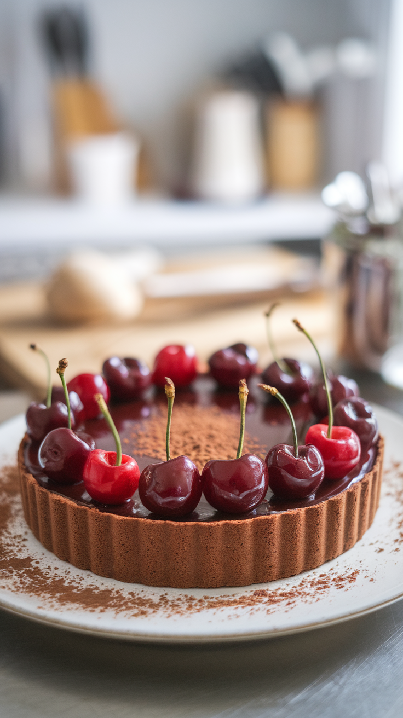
the chocolate tart located at [205, 527] distance to camera - 44.4 cm
the dark red cherry located at [235, 483] distance to camera - 44.0 cm
the bright red cherry located at [332, 436] distance to camera - 47.9 cm
the white canister located at [228, 148] distance to camera - 135.1 cm
length (the bright red cherry located at [332, 436]) - 7.5 cm
the chocolate tart located at [205, 527] actual length - 15.4 cm
the dark red cherry located at [235, 483]_width - 2.8 cm
